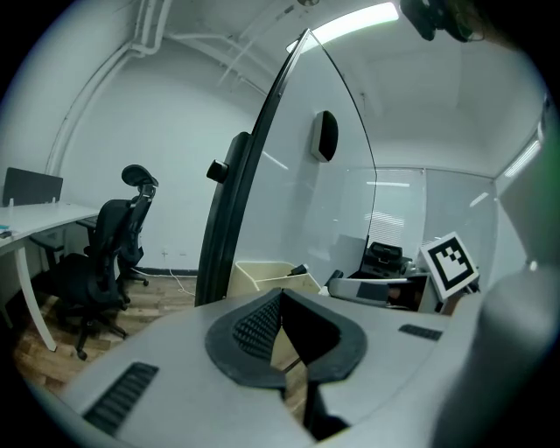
box (x, y) = <263, 274>
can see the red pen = No
